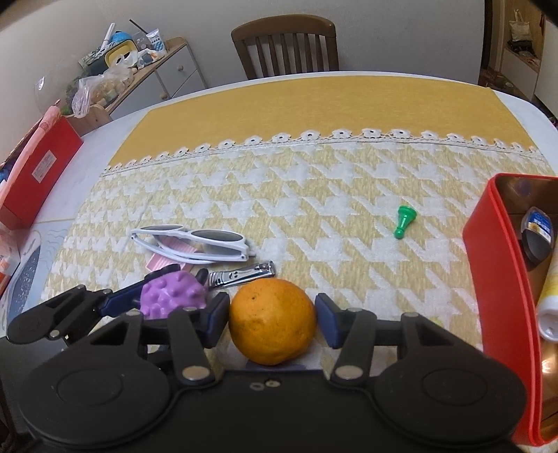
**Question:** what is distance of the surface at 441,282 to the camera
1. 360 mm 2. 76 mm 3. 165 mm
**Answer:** 3.

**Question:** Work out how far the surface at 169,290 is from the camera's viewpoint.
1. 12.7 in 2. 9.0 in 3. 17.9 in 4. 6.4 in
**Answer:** 4.

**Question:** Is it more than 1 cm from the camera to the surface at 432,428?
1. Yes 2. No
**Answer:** 1.

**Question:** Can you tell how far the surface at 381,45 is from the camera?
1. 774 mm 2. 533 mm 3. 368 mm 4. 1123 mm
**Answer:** 1.

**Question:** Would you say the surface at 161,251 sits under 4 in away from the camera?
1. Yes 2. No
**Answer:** 2.

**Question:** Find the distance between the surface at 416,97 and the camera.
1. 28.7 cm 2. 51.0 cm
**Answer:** 1.

